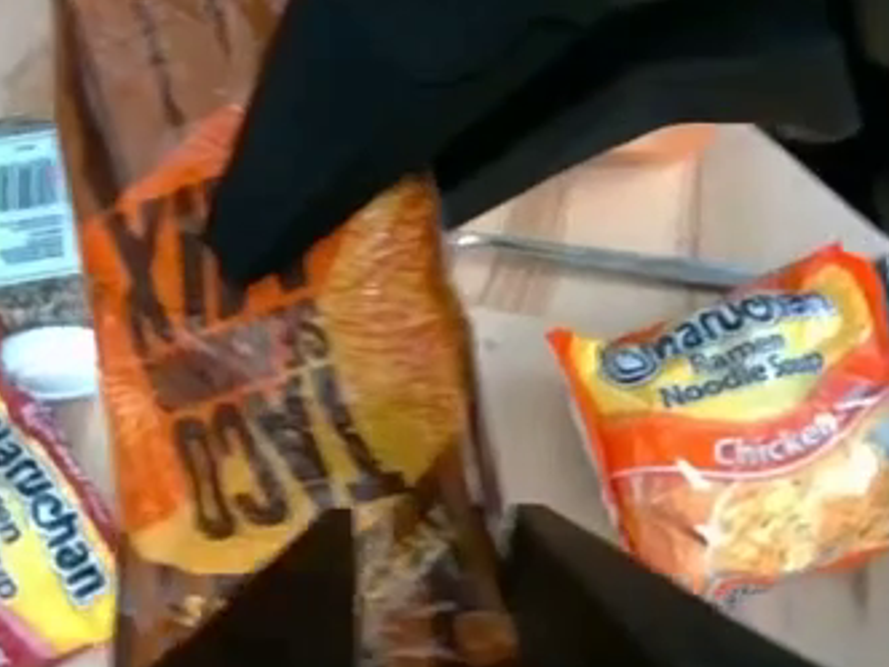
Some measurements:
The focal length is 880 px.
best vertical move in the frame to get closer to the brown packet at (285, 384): up
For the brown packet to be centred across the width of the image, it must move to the right.
